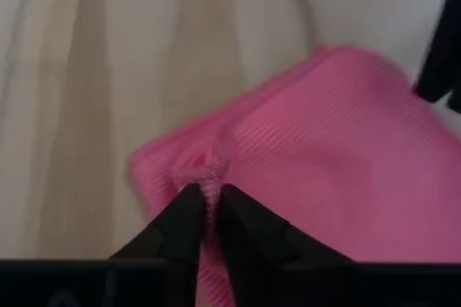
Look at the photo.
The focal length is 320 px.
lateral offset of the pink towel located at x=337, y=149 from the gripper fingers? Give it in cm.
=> right: 5.8 cm
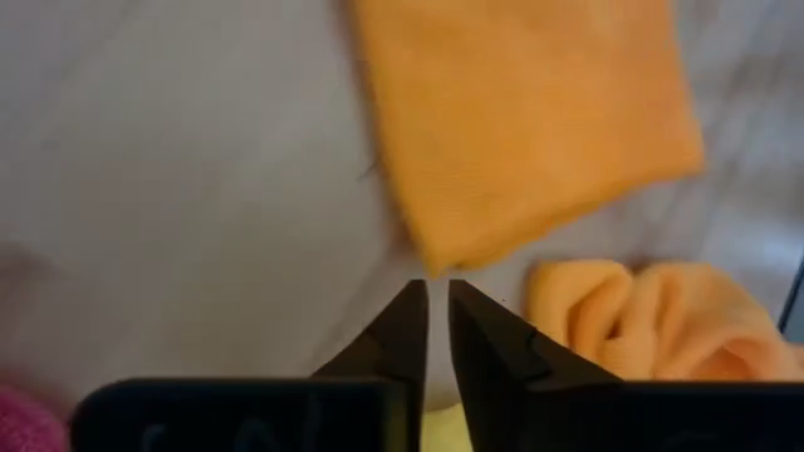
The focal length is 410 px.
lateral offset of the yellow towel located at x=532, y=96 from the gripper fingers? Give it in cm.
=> right: 3.9 cm
